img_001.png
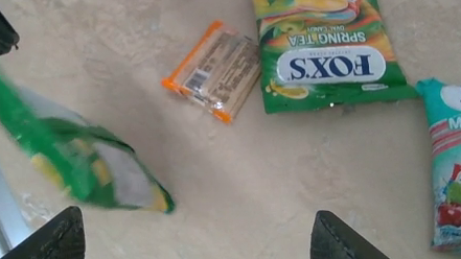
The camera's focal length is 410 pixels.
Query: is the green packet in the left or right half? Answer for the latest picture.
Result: Left
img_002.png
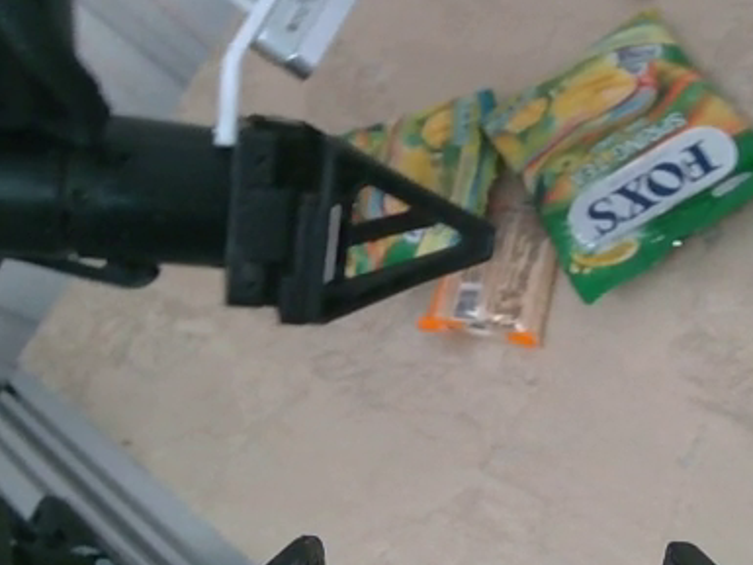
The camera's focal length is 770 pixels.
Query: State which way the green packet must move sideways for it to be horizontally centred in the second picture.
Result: Left
